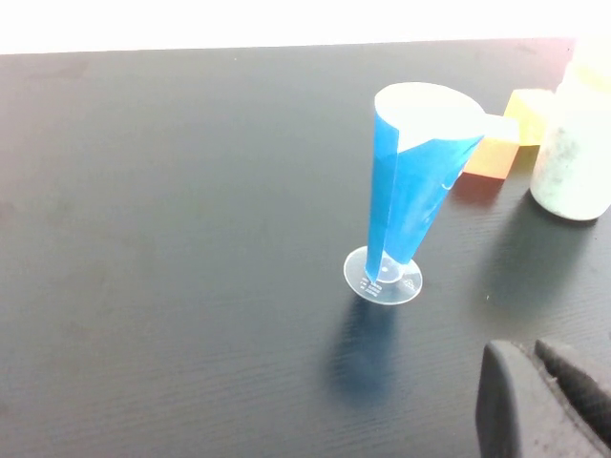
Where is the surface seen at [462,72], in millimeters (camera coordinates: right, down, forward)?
(169, -179, 640)

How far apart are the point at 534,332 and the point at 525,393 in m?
0.292

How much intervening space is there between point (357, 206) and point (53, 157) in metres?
0.227

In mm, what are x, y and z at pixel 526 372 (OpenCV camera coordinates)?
(37, 23, 98)

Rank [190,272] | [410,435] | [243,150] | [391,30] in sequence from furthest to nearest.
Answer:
[391,30] → [243,150] → [190,272] → [410,435]

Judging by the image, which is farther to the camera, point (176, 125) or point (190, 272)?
point (176, 125)

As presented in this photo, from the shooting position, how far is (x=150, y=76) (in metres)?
0.539

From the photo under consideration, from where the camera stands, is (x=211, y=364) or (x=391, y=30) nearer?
(x=211, y=364)

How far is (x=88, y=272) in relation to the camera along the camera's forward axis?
35.3cm

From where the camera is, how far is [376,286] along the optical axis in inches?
14.60

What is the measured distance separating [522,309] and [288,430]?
17.7 cm

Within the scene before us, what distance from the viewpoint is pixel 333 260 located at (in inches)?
15.26

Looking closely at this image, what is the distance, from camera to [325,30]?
25.20 inches

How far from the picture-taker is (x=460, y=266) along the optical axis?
39.9 cm

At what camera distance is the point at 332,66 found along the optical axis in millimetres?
609

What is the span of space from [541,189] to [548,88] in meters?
0.236

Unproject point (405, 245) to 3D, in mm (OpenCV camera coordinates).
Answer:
(57, 6, 341)

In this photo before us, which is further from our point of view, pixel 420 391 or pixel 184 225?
pixel 184 225

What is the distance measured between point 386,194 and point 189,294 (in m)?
0.132

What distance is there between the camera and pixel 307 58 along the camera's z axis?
61.5 centimetres

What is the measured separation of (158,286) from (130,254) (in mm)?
34

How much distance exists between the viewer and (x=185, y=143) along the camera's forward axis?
1.539ft

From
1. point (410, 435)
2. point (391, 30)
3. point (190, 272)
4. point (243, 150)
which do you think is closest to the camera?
point (410, 435)
